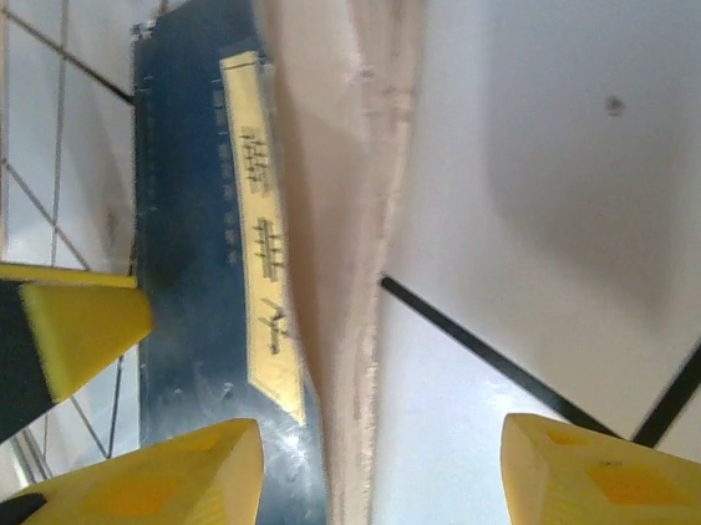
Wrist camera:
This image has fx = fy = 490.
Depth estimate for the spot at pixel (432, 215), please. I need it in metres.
Roughly 0.114 metres.
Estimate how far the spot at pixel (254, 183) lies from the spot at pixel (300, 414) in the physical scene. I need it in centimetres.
~6.2 centimetres
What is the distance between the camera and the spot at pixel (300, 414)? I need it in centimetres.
Close to 13.1 centimetres.
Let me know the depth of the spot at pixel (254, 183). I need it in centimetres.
I'd estimate 12.5 centimetres.
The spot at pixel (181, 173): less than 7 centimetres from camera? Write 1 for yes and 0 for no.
0
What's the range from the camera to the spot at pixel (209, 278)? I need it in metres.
0.158 metres, roughly.
